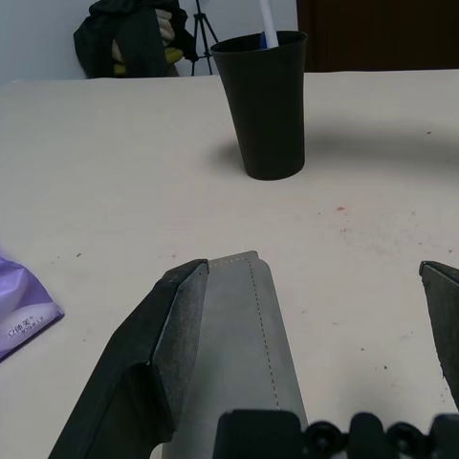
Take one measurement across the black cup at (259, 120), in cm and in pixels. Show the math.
True size ≈ 13.3 cm
Endpoints: (259, 34), (259, 179)
Size in the image = 179 − 34 = 145 px
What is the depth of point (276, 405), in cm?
15.2
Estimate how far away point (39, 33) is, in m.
1.399
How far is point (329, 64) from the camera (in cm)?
229.0
